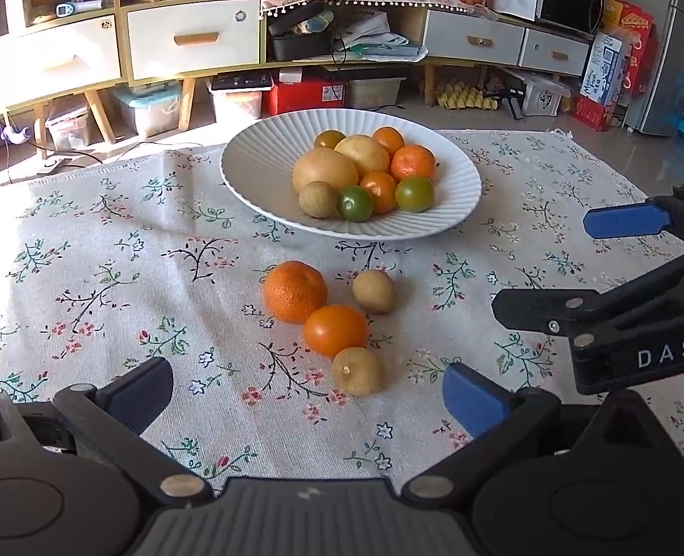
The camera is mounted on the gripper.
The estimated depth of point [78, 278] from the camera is 10 in.
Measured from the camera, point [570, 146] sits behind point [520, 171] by 4 in.
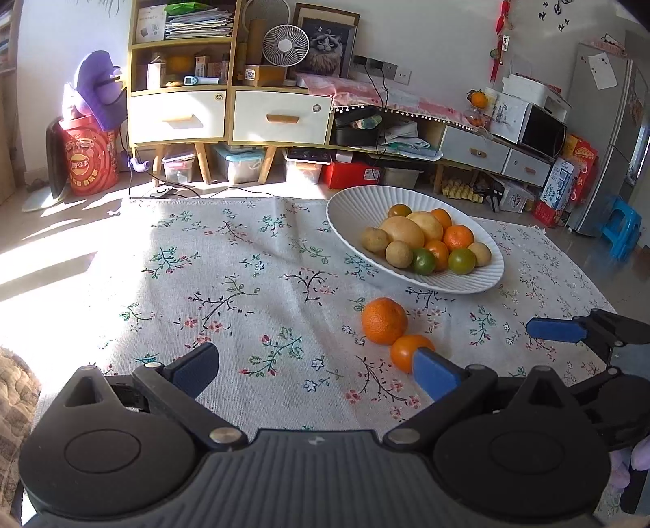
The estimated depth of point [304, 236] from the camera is 13 in.
